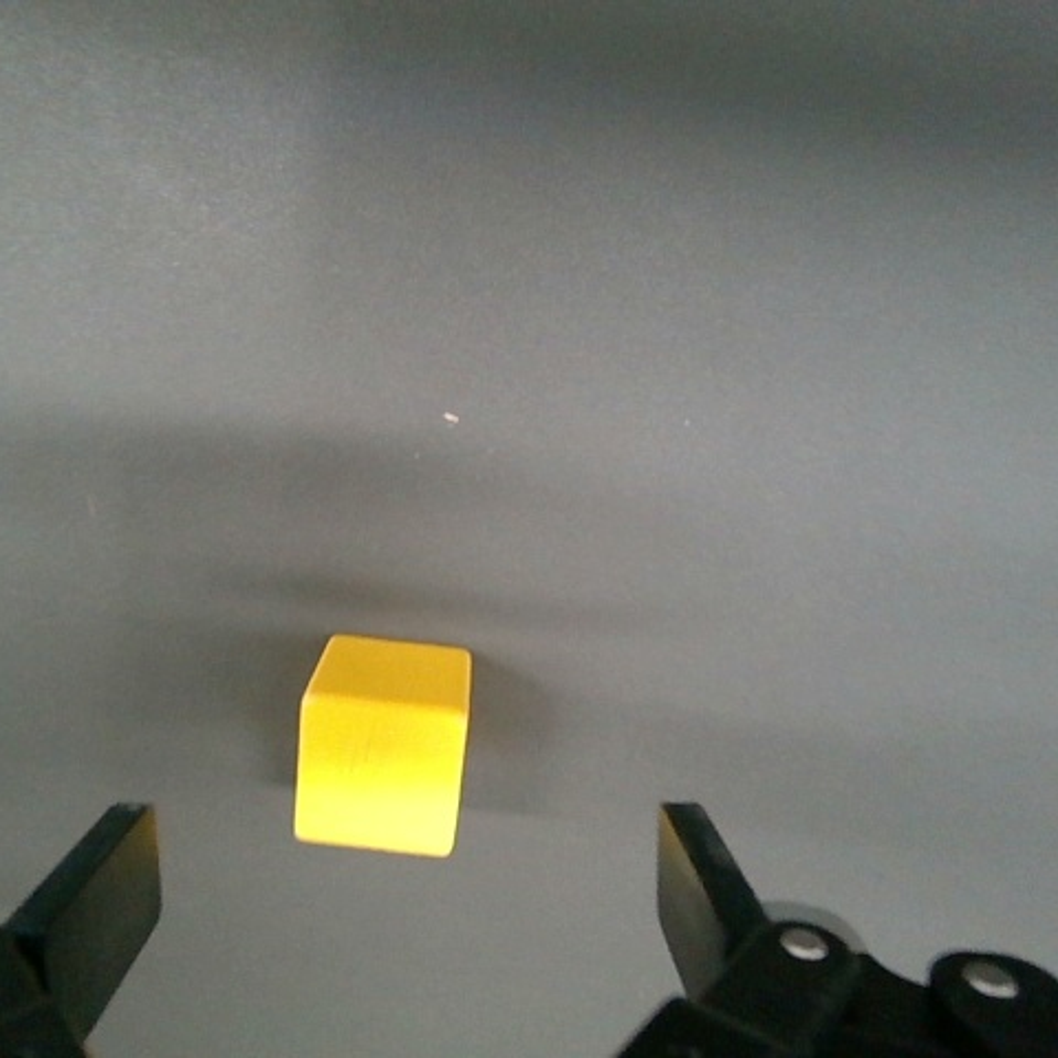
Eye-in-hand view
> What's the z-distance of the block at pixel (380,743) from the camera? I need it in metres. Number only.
0.251
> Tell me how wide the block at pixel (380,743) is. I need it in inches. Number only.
2.0
